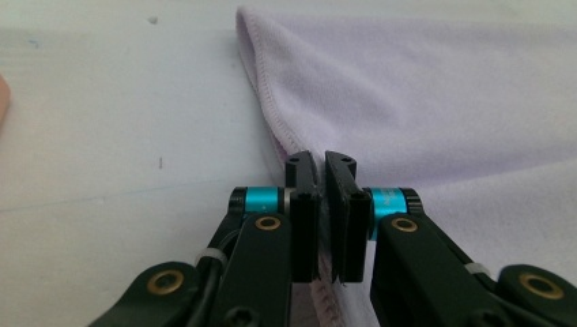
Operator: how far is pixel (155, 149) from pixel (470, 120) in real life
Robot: About 158 millimetres
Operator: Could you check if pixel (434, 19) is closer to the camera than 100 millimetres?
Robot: No
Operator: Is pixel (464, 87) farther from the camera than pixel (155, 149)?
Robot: Yes
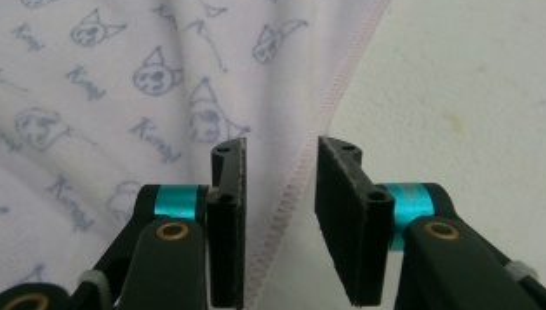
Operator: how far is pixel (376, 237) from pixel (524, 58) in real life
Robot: About 147 millimetres
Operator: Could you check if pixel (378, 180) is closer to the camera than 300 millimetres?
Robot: Yes
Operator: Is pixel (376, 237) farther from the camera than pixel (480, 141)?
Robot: No
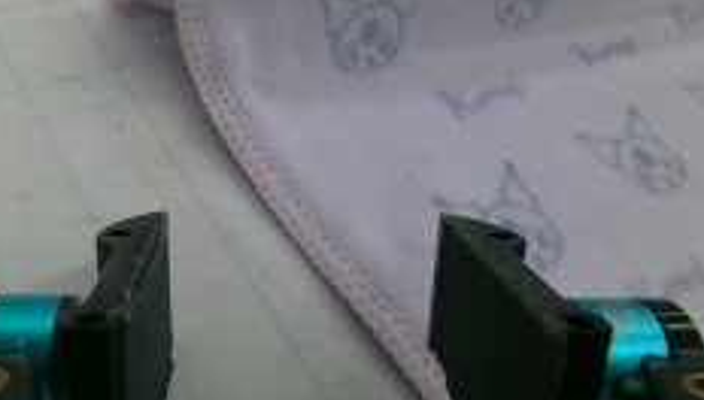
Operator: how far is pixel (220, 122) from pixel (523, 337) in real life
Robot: About 82 millimetres
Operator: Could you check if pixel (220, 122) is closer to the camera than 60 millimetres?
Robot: No
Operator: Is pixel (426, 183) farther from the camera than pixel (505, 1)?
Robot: No
